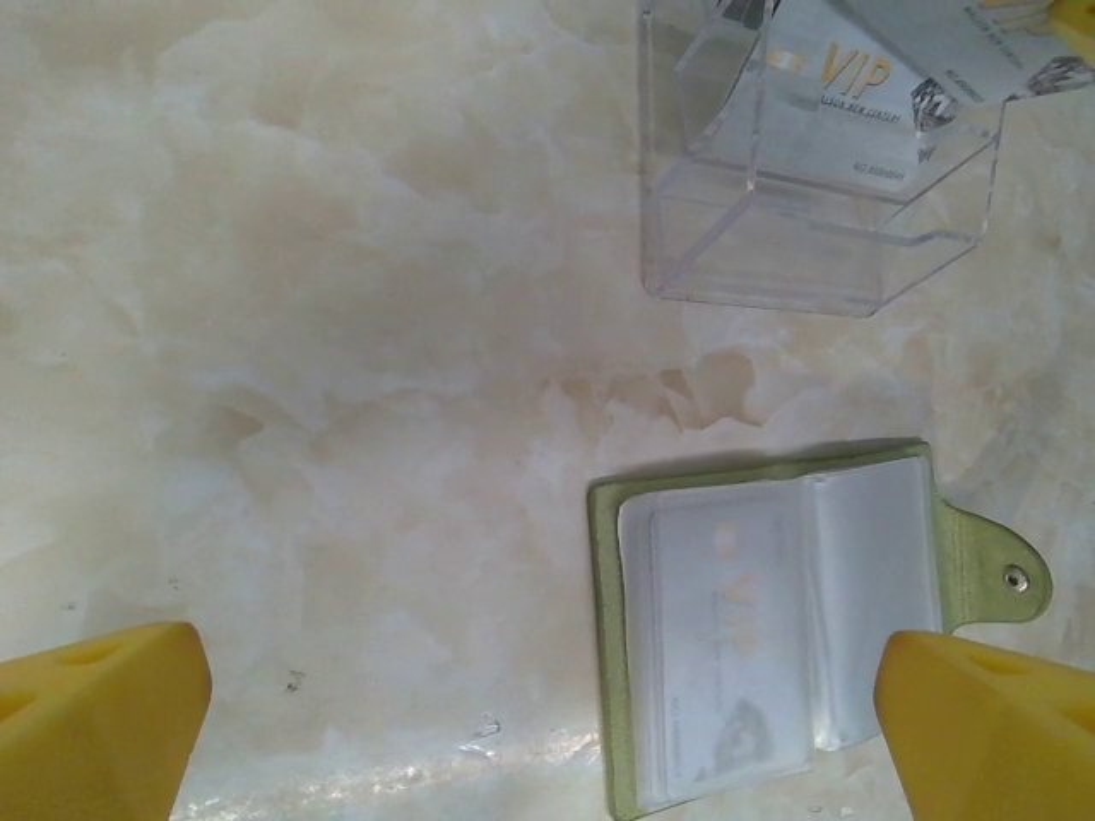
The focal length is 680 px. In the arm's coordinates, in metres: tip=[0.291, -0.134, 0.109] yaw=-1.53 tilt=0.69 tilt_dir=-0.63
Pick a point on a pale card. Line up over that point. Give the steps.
Pale card: pixel (728, 650)
Going straight down, the gripper lands at: (376, 565)
Gap right in the picture ≈ 0.109 m
Gap up in the picture ≈ -0.031 m
Picture right, in the arm's axes = (cos(yaw), sin(yaw)) = (cos(-1.53), sin(-1.53)) = (0.041, -0.999)
Picture up, in the arm's axes = (-sin(yaw), cos(yaw)) = (0.999, 0.041)
Move = gap right * picture right + gap up * picture up = 0.109 * (0.041, -0.999) + (-0.031) * (0.999, 0.041) = (-0.026, -0.110) m
Goal = tip + move = (0.291, -0.134) + (-0.026, -0.110) = (0.265, -0.244) m
Length of the move = sqrt((-0.026)^2 + (-0.110)^2) = 0.113 m
Lined up to begin with (within 0.02 m)? 0.113 >= 0.02, so no
